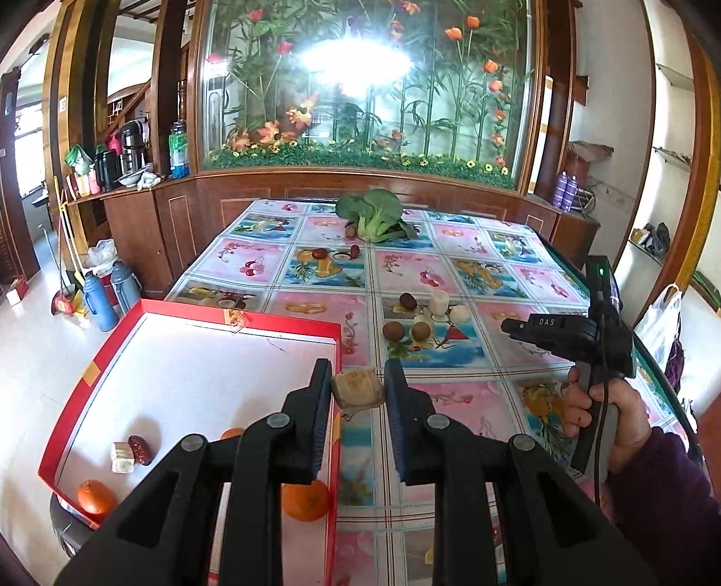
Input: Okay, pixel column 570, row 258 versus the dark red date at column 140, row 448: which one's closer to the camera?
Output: The dark red date at column 140, row 448.
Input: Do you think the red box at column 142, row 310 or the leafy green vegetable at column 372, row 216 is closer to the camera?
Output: The red box.
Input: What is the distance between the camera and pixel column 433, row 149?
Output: Roughly 131.9 cm.
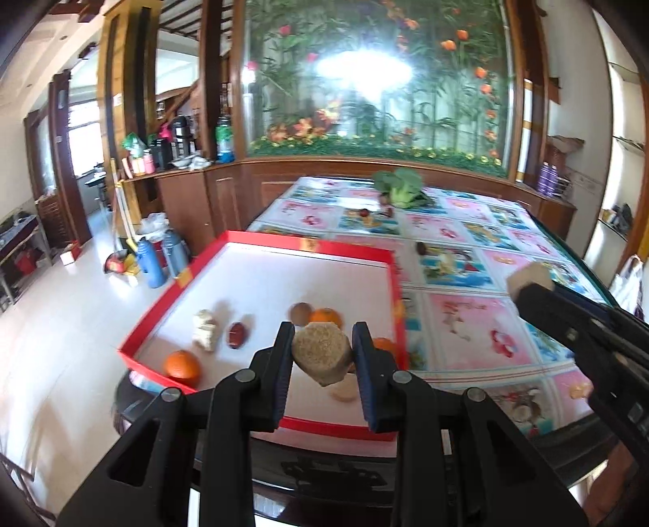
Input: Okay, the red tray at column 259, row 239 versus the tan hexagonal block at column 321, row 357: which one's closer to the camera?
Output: The tan hexagonal block.
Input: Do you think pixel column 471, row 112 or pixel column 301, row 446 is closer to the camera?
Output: Pixel column 301, row 446.
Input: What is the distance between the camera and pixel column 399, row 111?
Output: Roughly 122.1 cm.
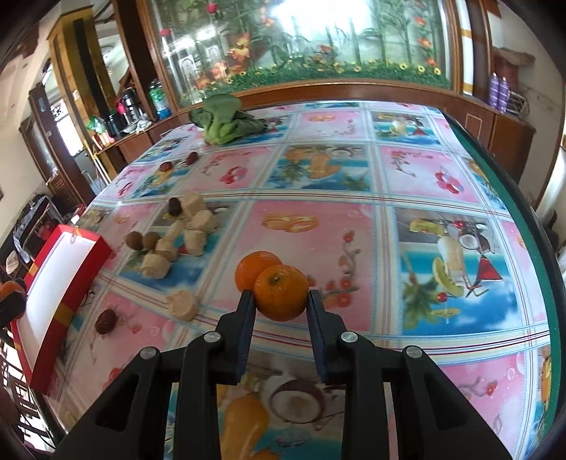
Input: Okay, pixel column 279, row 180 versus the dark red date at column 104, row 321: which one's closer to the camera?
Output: The dark red date at column 104, row 321.
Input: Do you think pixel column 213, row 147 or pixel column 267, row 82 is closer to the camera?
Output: Pixel column 213, row 147.
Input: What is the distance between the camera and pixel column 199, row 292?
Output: Roughly 17.3 cm.
